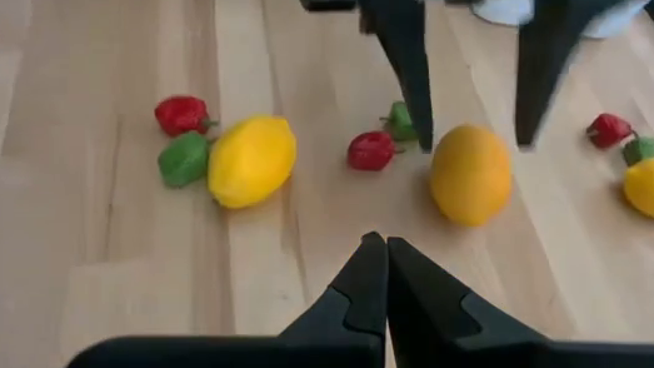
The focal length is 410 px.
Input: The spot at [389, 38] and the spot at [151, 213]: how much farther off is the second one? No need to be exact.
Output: 0.08 metres.
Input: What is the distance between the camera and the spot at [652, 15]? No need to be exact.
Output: 0.49 metres.
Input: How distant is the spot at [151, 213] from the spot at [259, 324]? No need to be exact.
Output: 0.10 metres.
